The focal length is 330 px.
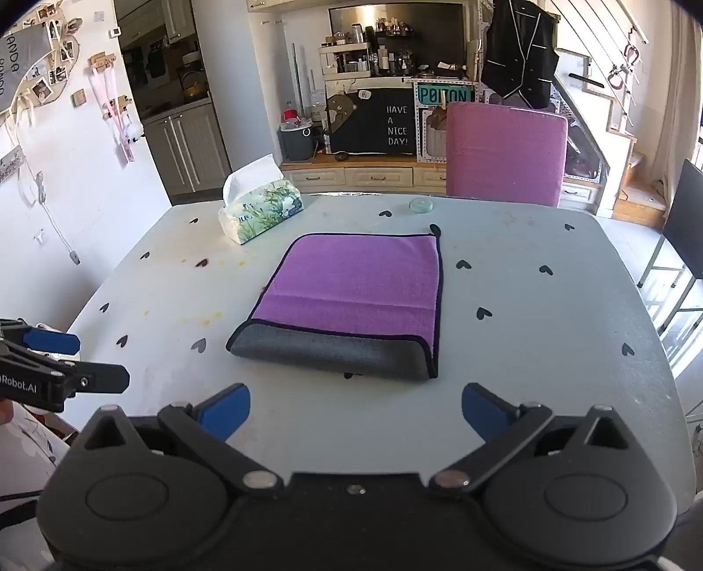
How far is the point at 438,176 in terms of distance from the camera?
2.076 meters

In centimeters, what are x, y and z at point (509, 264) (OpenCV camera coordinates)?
(27.1, -7.2, 53.9)

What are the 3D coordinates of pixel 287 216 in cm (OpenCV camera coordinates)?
(-15.9, -19.9, 70.5)

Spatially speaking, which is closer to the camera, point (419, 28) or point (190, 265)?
point (190, 265)

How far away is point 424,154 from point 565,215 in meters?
1.580

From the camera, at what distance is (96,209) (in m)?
0.909

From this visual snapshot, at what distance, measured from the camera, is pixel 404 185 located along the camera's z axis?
2179 millimetres

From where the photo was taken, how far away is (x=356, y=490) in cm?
5.3

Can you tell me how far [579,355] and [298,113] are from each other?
2553 millimetres

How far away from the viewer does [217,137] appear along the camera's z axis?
2137 mm

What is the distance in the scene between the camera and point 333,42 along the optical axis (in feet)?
5.394

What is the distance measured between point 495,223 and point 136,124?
138.6 cm

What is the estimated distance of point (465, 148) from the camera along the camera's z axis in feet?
5.430

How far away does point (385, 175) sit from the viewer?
214.9 cm

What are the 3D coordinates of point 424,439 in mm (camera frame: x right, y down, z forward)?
(76, 154, 348)

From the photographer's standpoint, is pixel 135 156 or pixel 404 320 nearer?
pixel 404 320

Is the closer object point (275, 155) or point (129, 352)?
point (129, 352)

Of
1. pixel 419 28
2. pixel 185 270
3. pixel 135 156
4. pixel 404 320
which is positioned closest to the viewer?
pixel 404 320

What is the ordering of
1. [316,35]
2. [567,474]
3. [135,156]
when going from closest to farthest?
[567,474] < [135,156] < [316,35]

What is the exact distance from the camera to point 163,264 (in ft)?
2.141

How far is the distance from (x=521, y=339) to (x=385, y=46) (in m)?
2.109

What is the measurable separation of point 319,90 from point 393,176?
3.234 feet

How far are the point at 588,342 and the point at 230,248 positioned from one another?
69.1cm
